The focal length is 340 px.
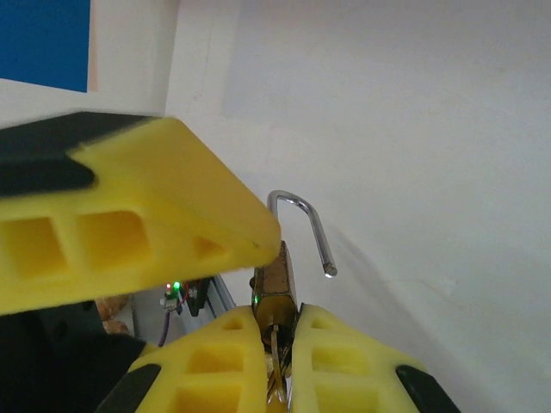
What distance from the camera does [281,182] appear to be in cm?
25.3

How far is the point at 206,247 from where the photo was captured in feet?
0.206

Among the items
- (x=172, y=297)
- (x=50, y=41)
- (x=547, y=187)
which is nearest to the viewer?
(x=547, y=187)

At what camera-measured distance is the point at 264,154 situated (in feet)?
0.911

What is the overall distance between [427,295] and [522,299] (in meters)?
0.037

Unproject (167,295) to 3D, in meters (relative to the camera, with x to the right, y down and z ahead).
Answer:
(-0.147, 0.123, 0.465)

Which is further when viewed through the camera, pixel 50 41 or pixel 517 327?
pixel 50 41

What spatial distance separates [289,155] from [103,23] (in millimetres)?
497

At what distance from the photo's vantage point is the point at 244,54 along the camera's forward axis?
0.318 metres

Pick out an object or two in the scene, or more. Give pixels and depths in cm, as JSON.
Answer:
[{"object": "brass padlock", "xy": [274, 280], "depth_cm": 8.9}, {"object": "key", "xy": [276, 379], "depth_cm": 7.9}]

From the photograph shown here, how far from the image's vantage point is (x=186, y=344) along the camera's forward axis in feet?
0.232

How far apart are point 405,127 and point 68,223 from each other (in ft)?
0.479

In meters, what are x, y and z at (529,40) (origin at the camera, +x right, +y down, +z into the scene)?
(0.087, -0.057, 0.114)

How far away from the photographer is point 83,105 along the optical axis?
0.594 meters

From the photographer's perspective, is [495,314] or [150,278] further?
[495,314]

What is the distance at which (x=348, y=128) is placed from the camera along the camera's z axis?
0.191 metres

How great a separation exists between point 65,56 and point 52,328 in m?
0.588

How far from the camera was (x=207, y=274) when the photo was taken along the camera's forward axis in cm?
6.2
